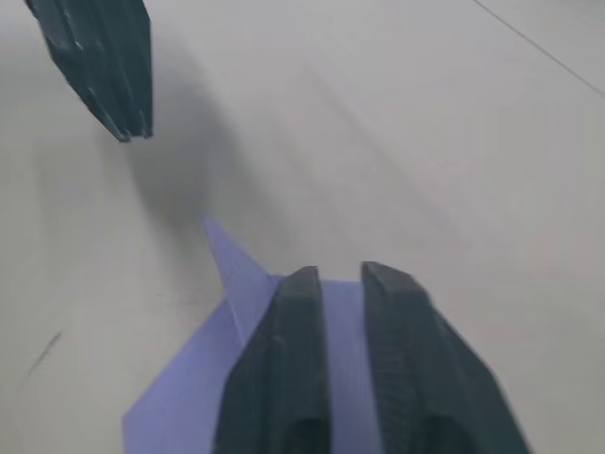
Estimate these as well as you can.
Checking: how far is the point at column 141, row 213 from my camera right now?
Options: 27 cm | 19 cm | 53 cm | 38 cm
19 cm
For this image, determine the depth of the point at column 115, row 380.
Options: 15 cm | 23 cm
15 cm
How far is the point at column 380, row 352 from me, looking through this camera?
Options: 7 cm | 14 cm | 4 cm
7 cm
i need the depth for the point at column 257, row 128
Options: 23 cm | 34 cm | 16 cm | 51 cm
23 cm
